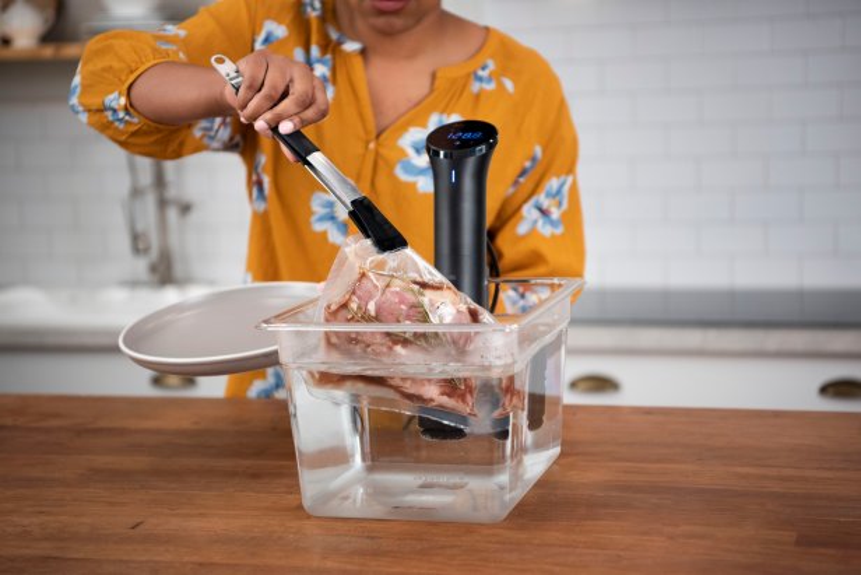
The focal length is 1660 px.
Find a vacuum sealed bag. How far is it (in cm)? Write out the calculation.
Location: (400, 346)
Edge pixels: (333, 265), (495, 416)
Apparent span = sqrt((495 - 333)**2 + (416 - 265)**2) = 221 px
Real span ~ 21.6 cm
Depth = focal length * real span / apparent span = 1660 * 21.6 / 221 = 162.2 cm
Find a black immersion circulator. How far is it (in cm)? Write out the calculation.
Location: (460, 224)
Edge pixels: (449, 437), (466, 121)
Apparent span = sqrt((466 - 449)**2 + (437 - 121)**2) = 316 px
Real span ~ 33.4 cm
Depth = focal length * real span / apparent span = 1660 * 33.4 / 316 = 175.5 cm
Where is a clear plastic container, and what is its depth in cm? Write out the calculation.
Location: (417, 432)
Edge pixels: (294, 441), (562, 374)
Apparent span = sqrt((562 - 294)**2 + (441 - 374)**2) = 276 px
Real span ~ 27.6 cm
Depth = focal length * real span / apparent span = 1660 * 27.6 / 276 = 166.0 cm
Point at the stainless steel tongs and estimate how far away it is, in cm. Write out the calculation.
Location: (329, 176)
Edge pixels: (213, 56), (399, 248)
Apparent span = sqrt((399 - 213)**2 + (248 - 56)**2) = 267 px
Real span ~ 27.9 cm
Depth = focal length * real span / apparent span = 1660 * 27.9 / 267 = 173.5 cm
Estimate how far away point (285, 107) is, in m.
1.856
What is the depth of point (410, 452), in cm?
166.2
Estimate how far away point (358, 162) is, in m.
2.462
